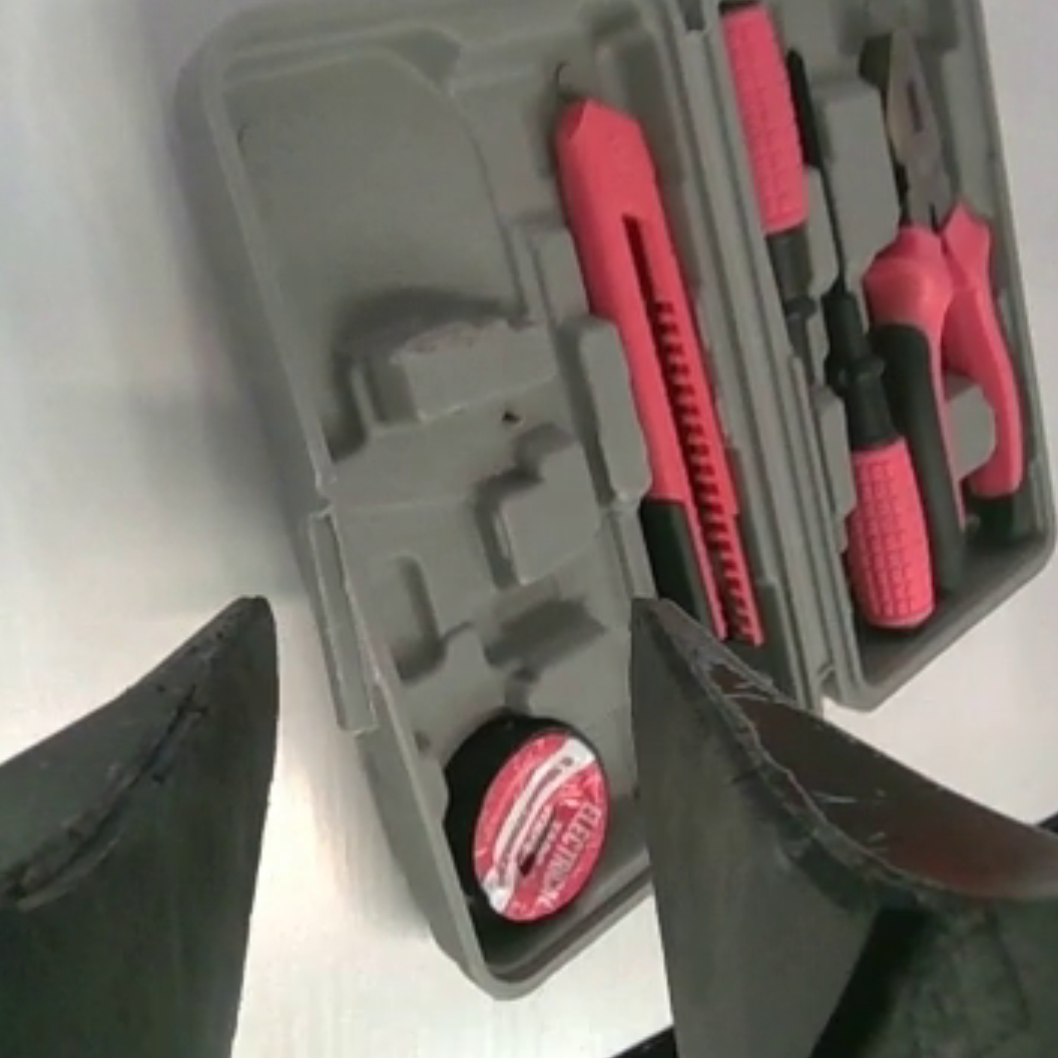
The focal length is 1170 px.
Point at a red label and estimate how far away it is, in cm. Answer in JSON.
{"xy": [542, 813], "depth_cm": 25.5}
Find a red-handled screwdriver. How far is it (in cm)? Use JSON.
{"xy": [891, 578], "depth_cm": 32.6}
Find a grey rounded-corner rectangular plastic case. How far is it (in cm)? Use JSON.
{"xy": [437, 374], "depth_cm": 23.0}
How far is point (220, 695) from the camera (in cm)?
11.1
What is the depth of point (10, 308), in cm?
20.0
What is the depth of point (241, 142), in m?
0.22
